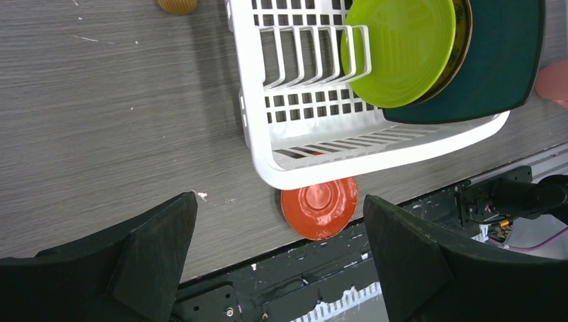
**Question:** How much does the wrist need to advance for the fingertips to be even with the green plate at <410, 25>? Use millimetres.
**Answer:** Roughly 232 millimetres

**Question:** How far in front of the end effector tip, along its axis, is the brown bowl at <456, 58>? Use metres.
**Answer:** Roughly 0.193 metres

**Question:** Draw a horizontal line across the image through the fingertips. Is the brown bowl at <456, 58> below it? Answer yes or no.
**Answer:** No

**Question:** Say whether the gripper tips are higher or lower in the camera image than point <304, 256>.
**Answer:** Higher

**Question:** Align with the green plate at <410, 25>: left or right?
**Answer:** Right

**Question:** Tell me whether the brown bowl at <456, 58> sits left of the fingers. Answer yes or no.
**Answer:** No

